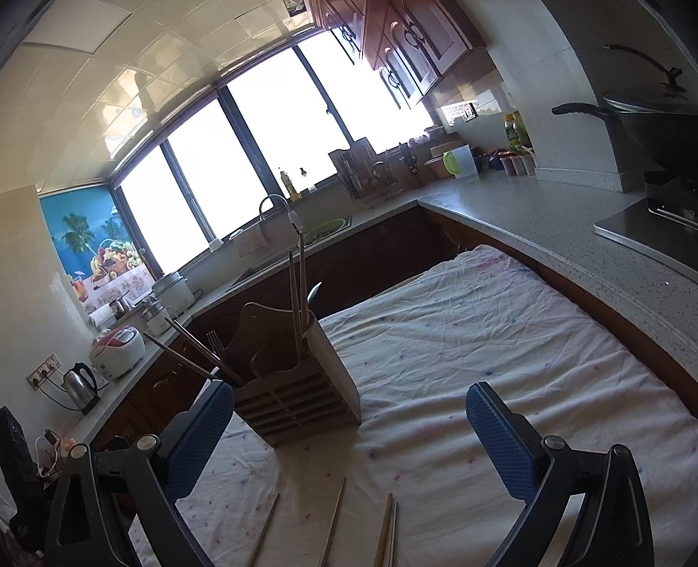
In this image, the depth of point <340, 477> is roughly 0.255 m.
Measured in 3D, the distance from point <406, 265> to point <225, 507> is 1.260 m.
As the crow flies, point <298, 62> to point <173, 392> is 2.298 m.
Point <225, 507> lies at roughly 0.256 m from the camera.
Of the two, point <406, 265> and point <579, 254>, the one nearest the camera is point <579, 254>.
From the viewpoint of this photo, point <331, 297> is 1.444 m away.
